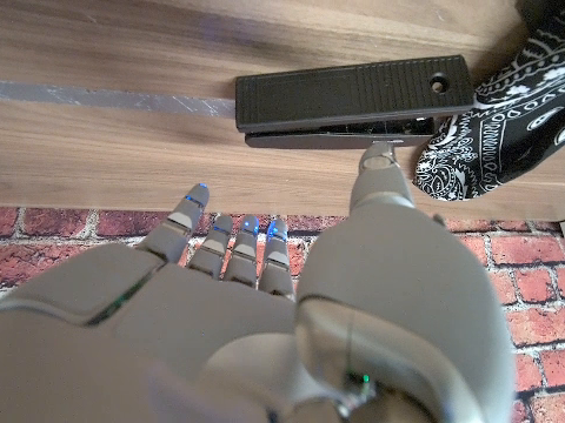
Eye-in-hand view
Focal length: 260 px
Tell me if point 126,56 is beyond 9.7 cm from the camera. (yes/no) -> yes
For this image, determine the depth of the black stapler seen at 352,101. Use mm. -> around 180 mm
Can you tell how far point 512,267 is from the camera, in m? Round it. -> around 0.56 m
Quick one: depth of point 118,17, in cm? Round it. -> around 14 cm
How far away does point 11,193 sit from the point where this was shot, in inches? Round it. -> around 13 in
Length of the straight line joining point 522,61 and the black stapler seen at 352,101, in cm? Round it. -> around 10 cm
